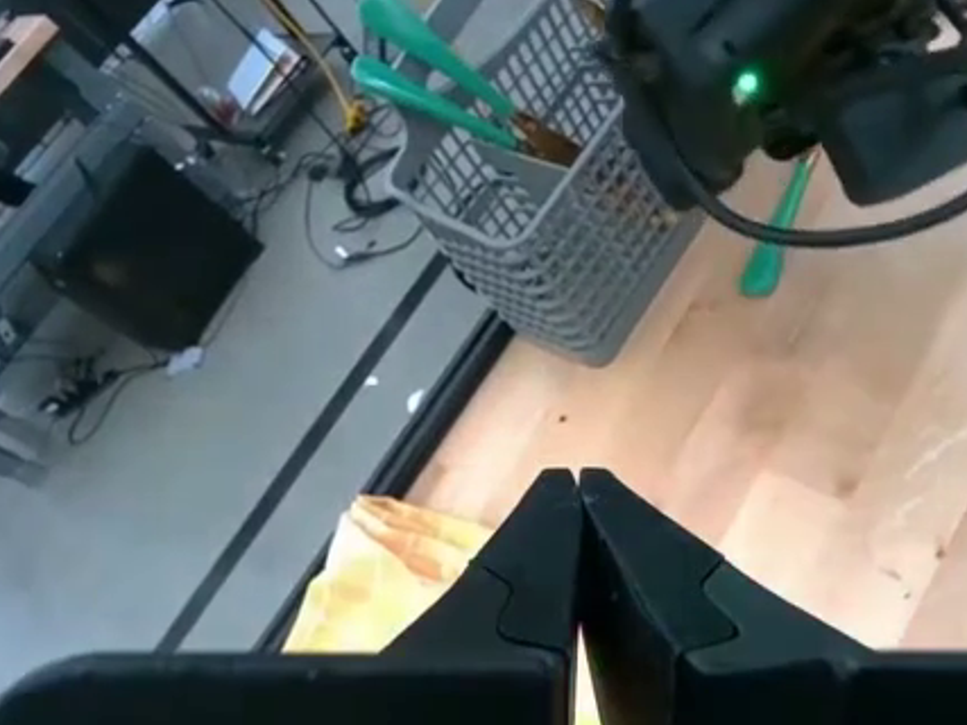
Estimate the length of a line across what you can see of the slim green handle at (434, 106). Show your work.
True size ≈ 10.4 cm
Edges: (352, 65), (516, 148)
Size in the image = √((516 − 352)² + (148 − 65)²) = 184 px
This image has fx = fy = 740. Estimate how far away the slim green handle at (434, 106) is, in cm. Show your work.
Depth = focal length × true size / size in the image = 740 × 10.4 / 184 = 41.8 cm
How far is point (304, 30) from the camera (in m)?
2.702
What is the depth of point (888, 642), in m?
0.327
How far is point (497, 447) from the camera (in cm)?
48.8
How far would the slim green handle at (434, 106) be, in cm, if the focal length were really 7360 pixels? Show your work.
Depth = focal length × true size / size in the image = 7360 × 10.4 / 184 = 416.0 cm
